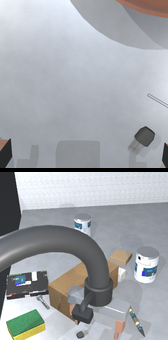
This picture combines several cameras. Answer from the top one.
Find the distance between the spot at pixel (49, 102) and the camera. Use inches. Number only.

8.8

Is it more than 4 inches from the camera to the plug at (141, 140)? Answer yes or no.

Yes

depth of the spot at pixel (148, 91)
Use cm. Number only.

21.8

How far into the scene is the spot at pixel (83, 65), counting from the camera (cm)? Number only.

21.3

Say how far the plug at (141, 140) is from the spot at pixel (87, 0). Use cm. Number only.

15.9

